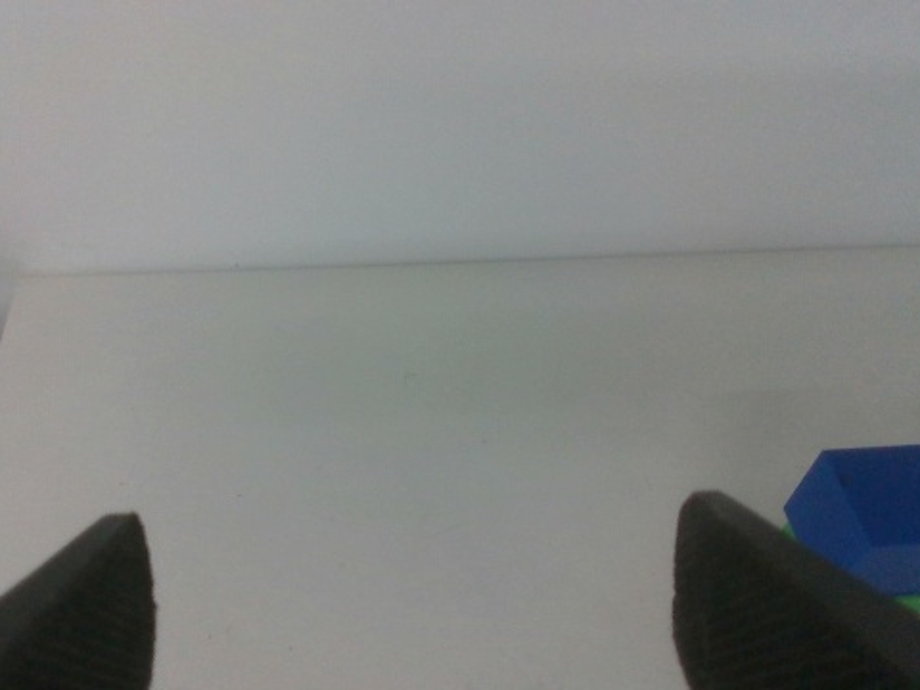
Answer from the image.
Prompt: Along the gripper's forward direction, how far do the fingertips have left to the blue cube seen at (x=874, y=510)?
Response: In the pointing direction, the distance still to close between the jaws and the blue cube seen at (x=874, y=510) is 0.22 m.

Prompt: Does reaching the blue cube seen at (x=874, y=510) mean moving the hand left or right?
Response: Aligning the TCP with the blue cube seen at (x=874, y=510) requires a shift to the right.

